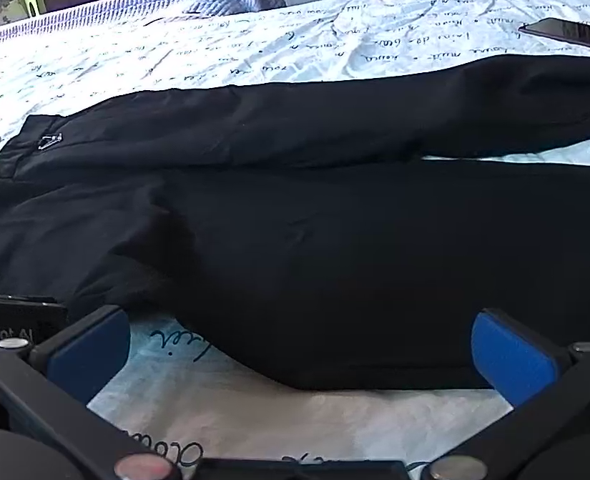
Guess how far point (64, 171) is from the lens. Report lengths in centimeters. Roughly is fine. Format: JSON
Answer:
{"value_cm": 41}
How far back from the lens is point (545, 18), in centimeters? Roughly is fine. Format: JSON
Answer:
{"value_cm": 57}
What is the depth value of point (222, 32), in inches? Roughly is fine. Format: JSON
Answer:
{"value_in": 29}
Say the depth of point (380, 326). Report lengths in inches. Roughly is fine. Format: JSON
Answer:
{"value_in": 9}
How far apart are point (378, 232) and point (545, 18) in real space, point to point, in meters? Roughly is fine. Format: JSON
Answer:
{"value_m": 0.47}
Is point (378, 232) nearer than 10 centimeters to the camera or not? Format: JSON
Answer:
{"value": false}
